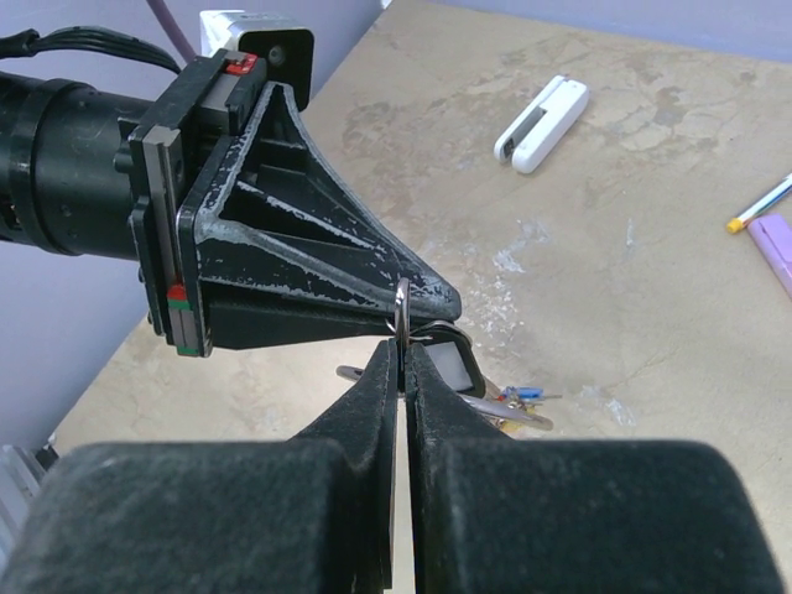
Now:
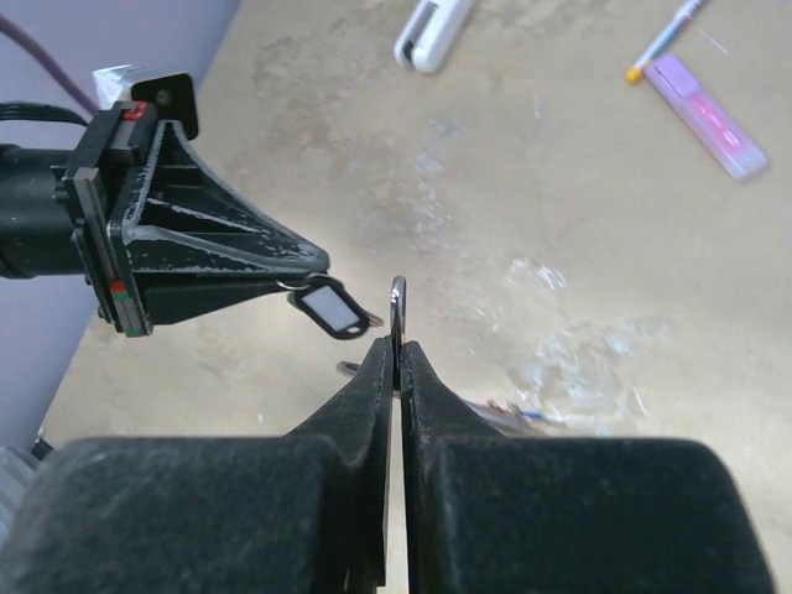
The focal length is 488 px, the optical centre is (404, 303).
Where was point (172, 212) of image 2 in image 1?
moved
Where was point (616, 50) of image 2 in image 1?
[720, 195]
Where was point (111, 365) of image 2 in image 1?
[141, 388]
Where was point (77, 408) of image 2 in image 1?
[95, 424]
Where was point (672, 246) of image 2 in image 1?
[755, 412]
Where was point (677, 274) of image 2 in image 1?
[757, 442]
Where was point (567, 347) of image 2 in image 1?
hidden
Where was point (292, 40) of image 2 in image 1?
[389, 107]
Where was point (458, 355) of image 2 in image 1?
hidden
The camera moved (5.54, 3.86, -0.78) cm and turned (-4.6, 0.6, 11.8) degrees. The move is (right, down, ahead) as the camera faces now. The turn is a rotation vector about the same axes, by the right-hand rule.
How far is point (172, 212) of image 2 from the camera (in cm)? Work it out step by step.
In image 1: it moved, so can't triangulate
Depth: about 20.5 cm
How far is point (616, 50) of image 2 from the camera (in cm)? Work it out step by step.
In image 1: (720, 195)
Lens distortion: small
Without the rotation = (720, 195) rotated by (4.6, -0.6, -11.8) degrees = (688, 90)
Shift in x = 688 - 616 = 72 px
Pixels from centre = 688 - 404 = 284 px
Depth = (focal length * move right - pixels from centre * move ahead) / shift = (488 * 5.54 - 284 * (-0.78)) / 72 = (2703.52 - (-221.52)) / 72 = 2925.04 / 72 = 40.6 cm
